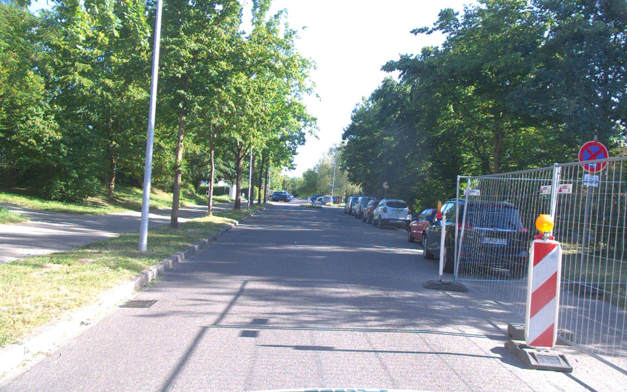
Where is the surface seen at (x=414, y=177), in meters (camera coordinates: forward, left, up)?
(35.45, -6.42, 0.97)

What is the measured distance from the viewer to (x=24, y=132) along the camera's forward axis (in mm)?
25822

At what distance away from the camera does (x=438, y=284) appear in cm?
951

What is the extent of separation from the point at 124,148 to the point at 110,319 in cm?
2520

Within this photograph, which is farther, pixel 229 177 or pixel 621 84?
pixel 229 177

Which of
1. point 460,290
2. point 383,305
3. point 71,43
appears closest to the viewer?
point 71,43

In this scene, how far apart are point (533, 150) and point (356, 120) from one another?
2693cm

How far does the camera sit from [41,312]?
6.01 metres

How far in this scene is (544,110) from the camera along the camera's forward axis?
65.3 feet

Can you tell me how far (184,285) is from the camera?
29.6 feet

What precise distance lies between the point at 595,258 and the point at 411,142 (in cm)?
1543

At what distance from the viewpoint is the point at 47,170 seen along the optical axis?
28.5 meters

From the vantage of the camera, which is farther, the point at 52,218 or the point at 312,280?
the point at 52,218

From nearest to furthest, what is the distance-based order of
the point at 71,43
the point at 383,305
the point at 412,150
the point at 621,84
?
the point at 71,43, the point at 383,305, the point at 621,84, the point at 412,150

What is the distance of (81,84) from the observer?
90.4ft

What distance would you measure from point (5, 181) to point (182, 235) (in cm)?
2068

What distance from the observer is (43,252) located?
1124cm

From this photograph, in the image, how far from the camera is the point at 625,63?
60.1ft

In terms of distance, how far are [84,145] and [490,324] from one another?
2550 cm

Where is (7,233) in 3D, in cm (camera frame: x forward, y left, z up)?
(1403, 828, -102)

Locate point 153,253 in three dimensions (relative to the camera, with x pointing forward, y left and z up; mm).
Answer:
(11434, 3575, -1265)

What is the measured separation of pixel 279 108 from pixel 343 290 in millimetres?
30233

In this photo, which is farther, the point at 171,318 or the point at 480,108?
the point at 480,108
